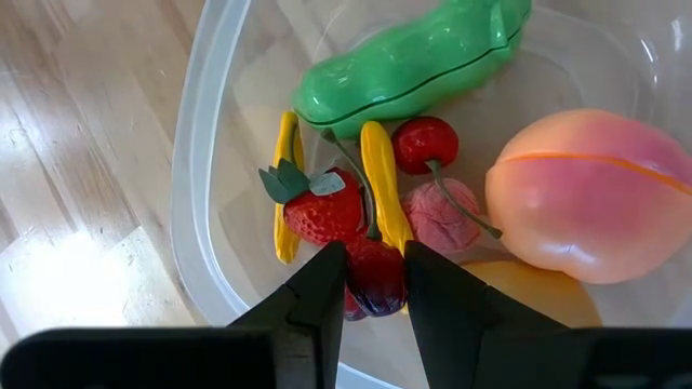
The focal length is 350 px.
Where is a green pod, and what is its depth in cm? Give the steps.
Pixel: (411, 66)
Endpoints: (398, 25), (436, 101)
Size in the image = √((436 - 398)² + (101 - 25)²) = 85 px
Actual size ≈ 2.8 cm
Distance from the camera = focal length · actual size / size in the image = 350 · 2.8 / 85 = 11.5 cm
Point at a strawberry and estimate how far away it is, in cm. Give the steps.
Pixel: (317, 214)
Endpoints: (273, 198), (363, 212)
Size in the image = √((363 - 273)² + (212 - 198)²) = 91 px
Actual size ≈ 3.4 cm
Distance from the camera = focal length · actual size / size in the image = 350 · 3.4 / 91 = 13.1 cm
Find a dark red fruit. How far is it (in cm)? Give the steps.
Pixel: (372, 269)
Endpoints: (374, 240), (379, 316)
Size in the image = √((379 - 374)² + (316 - 240)²) = 76 px
Actual size ≈ 2.1 cm
Distance from the camera = focal length · actual size / size in the image = 350 · 2.1 / 76 = 9.7 cm
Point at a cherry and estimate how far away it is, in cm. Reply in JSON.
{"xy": [425, 143], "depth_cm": 11.7}
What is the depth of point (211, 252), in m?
0.180
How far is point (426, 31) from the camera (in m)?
0.111
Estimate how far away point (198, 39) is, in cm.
17.1
